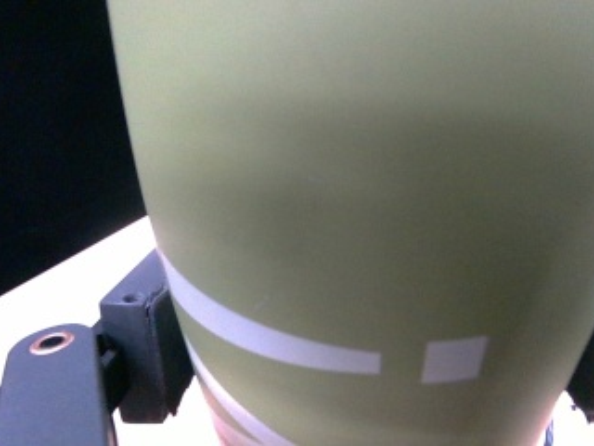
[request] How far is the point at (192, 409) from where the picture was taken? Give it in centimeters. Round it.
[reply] I'd estimate 30 cm.
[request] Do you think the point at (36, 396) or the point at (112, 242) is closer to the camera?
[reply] I'd say the point at (36, 396).
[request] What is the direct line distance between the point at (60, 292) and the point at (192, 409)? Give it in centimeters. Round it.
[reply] approx 23 cm
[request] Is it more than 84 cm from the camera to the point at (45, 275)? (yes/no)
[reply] No.
